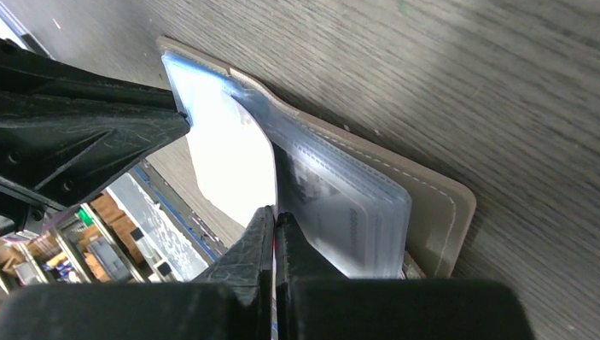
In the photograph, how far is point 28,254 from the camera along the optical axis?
12.227ft

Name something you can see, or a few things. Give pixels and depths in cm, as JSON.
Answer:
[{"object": "stacked sleeves", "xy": [353, 210], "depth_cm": 11.2}]

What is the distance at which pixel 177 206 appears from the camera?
15.15 inches

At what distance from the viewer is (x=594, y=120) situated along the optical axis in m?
0.066

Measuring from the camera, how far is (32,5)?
0.365 metres

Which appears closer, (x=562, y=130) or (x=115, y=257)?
(x=562, y=130)

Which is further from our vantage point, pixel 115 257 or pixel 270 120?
pixel 115 257

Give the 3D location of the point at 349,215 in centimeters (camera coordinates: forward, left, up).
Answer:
(11.4, -1.5, -1.4)

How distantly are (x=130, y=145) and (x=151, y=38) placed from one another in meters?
0.057

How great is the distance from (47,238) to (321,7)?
15.534ft

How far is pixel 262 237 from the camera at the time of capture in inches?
4.24

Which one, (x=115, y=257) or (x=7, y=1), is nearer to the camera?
(x=7, y=1)

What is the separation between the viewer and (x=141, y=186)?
47.1cm

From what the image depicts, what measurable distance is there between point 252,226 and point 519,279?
0.077 metres

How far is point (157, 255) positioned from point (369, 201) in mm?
919

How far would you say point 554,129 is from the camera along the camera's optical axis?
0.071 m

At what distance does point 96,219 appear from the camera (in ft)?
13.098

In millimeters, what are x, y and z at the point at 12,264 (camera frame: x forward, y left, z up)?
(3711, 3029, -994)
